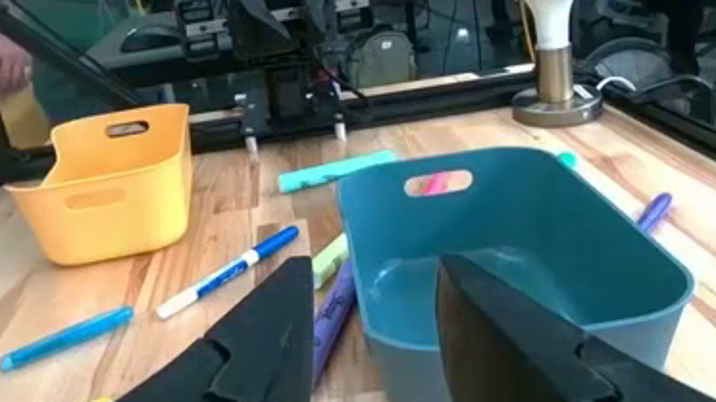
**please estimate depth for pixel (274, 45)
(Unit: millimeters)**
roughly 523 mm

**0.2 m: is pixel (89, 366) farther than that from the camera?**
yep

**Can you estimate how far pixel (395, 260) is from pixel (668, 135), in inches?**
roughly 13.7 in

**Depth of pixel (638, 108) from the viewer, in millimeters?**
roughly 690 mm

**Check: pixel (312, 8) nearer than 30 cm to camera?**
nope

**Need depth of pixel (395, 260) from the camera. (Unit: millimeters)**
roughly 457 mm

